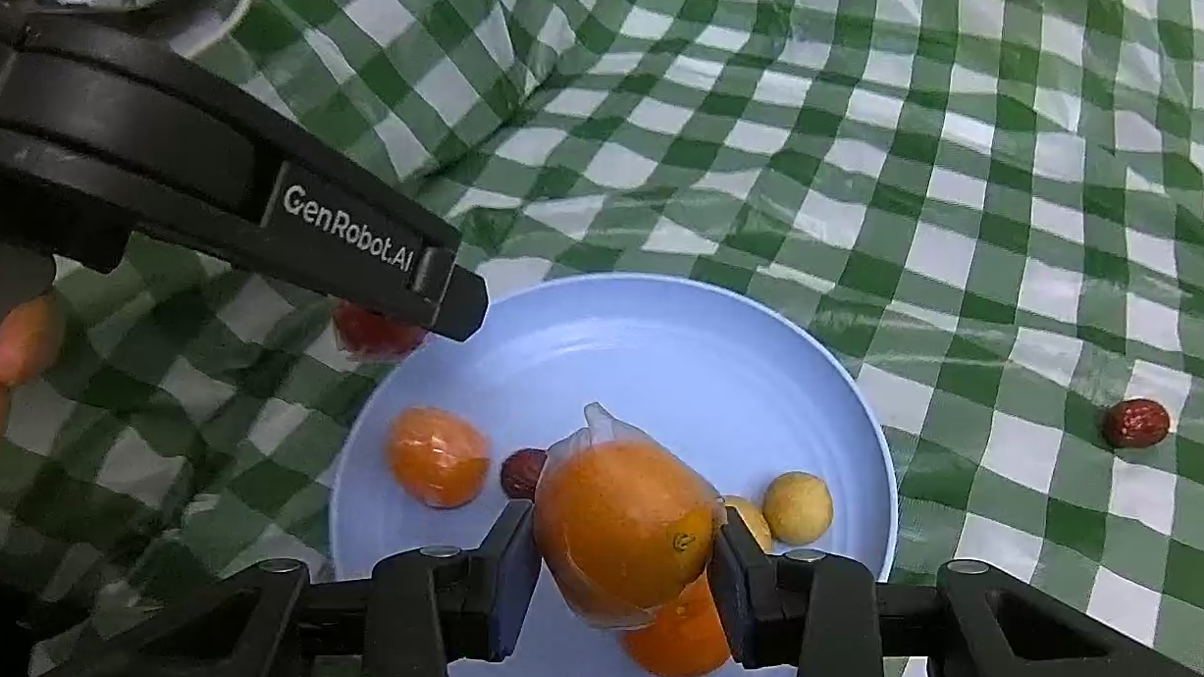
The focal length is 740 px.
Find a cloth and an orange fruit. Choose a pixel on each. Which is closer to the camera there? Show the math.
Cloth: pixel (987, 34), depth: about 42.8 cm
Orange fruit: pixel (437, 455), depth: about 25.3 cm
Compare the depths: 25.3 < 42.8
Closer to the camera: orange fruit
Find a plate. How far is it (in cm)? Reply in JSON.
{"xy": [693, 362], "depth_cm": 30.0}
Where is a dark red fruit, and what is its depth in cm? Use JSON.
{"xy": [1134, 425], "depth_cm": 25.7}
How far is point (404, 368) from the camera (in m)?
0.29
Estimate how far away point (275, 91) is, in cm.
31.4
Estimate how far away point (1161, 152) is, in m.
0.37
